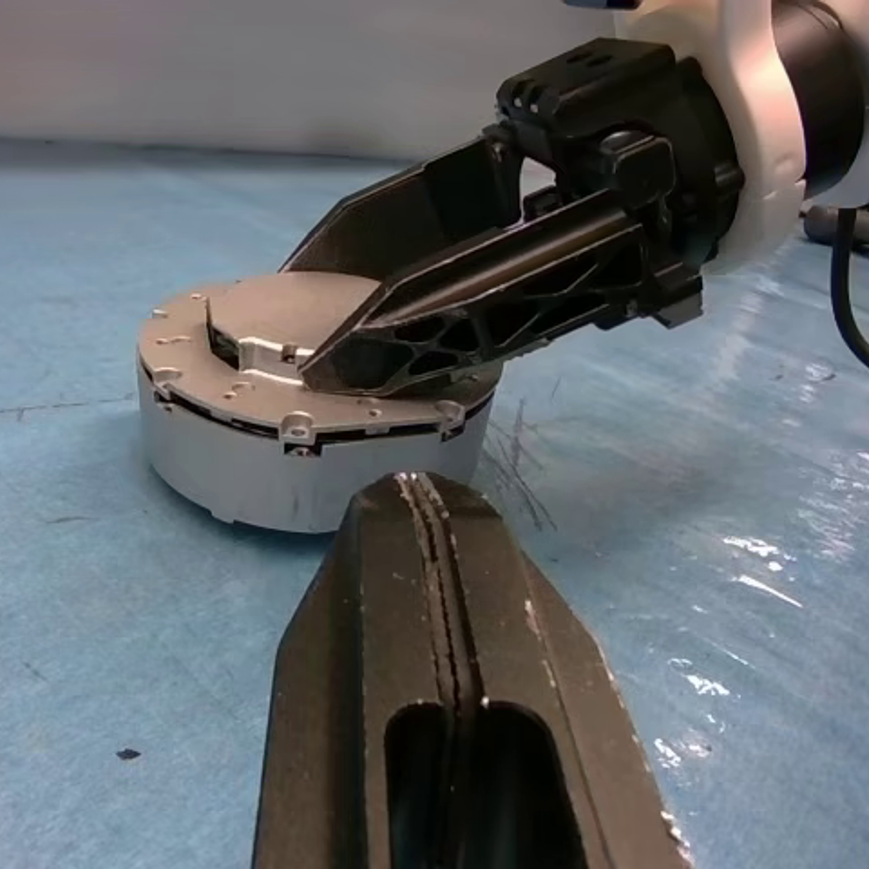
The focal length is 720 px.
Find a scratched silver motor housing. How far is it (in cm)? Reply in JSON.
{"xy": [270, 453], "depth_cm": 15.6}
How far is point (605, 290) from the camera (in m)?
0.147
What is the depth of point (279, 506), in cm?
16.3
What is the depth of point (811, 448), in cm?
26.8
